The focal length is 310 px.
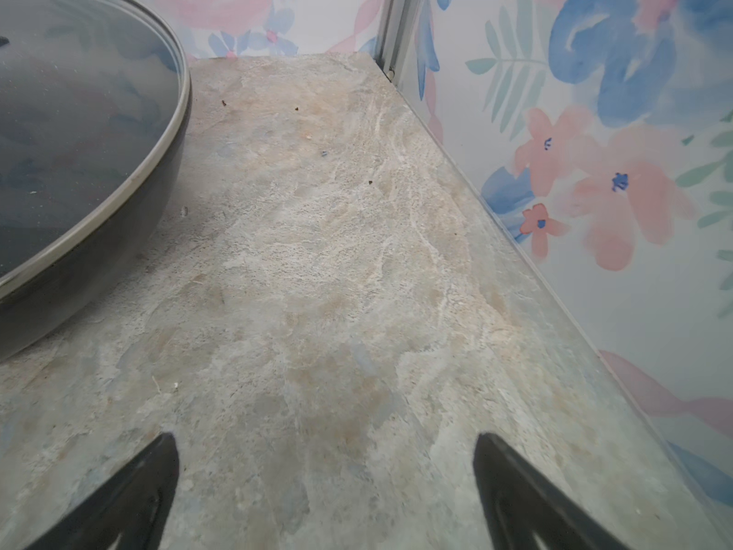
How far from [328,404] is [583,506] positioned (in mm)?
153

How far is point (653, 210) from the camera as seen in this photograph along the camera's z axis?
0.794ft

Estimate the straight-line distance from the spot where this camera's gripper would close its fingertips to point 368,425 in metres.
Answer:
0.09

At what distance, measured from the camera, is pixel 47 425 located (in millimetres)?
144

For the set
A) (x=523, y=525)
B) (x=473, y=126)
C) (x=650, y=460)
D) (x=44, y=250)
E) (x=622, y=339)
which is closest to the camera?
(x=523, y=525)

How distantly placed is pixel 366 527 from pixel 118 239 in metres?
0.18

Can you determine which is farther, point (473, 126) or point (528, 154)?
point (473, 126)

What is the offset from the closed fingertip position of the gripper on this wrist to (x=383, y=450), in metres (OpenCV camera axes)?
(0.019, 0.043, 0.083)

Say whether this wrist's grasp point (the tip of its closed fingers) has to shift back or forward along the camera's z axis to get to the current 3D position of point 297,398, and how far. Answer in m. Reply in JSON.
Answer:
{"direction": "forward", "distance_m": 0.086}

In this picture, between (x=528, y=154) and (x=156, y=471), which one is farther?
(x=528, y=154)

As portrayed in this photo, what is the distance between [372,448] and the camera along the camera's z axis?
0.18 metres

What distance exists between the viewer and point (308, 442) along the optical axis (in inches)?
6.69

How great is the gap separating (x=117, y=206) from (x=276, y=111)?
0.26 metres

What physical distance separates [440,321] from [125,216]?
19.9 cm

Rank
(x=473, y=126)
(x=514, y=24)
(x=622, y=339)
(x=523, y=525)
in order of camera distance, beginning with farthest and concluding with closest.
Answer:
(x=473, y=126) → (x=514, y=24) → (x=622, y=339) → (x=523, y=525)

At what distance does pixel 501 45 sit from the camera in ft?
1.05

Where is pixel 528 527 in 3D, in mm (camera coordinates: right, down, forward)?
(36, 53, 73)

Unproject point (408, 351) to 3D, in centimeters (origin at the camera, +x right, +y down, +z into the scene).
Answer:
(2.7, 4.9, 21.3)

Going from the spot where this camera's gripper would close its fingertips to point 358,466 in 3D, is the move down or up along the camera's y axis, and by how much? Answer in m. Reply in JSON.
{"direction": "down", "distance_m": 0.048}

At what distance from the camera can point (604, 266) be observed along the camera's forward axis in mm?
278

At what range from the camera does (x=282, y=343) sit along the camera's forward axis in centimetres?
19.6

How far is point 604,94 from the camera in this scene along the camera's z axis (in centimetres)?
25.3

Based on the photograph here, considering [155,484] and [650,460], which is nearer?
[155,484]

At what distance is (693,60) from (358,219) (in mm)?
227

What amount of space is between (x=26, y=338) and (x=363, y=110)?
350mm

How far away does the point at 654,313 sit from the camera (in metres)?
0.25

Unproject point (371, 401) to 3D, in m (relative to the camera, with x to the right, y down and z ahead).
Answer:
(0.002, 0.073, 0.190)
